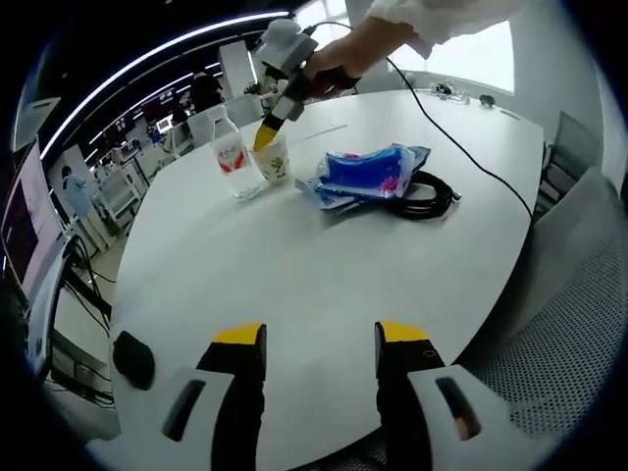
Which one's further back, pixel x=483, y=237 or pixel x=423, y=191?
pixel x=423, y=191
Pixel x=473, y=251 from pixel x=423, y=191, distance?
roughly 12.7cm
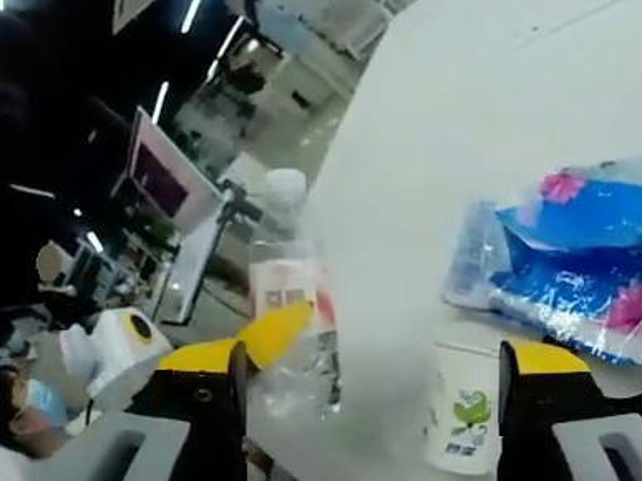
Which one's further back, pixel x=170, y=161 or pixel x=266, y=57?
pixel x=266, y=57
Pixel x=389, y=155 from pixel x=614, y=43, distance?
roughly 36.4cm
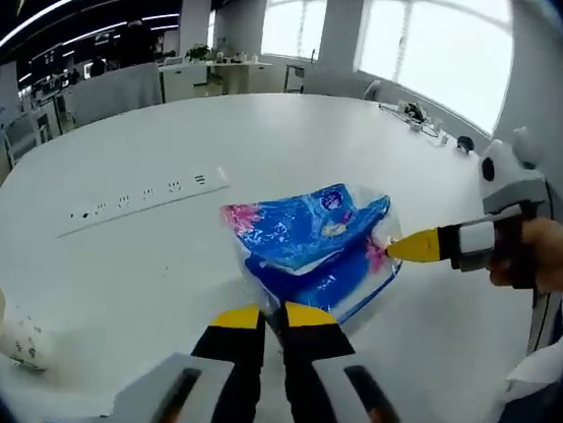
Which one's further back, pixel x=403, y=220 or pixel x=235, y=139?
pixel x=235, y=139
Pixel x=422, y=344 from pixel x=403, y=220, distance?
roughly 19.9cm
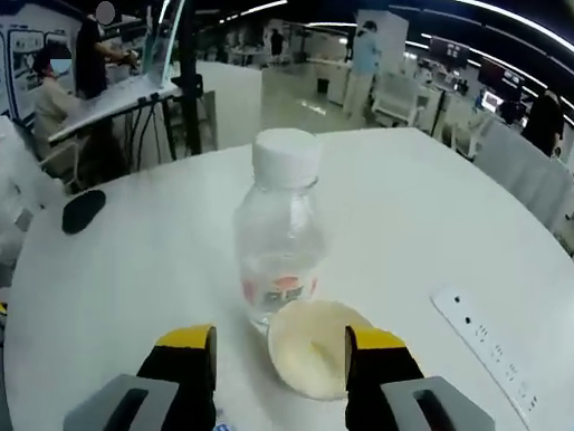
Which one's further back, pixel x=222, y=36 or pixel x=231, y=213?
pixel x=222, y=36
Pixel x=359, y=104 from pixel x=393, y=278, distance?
roughly 358.4cm
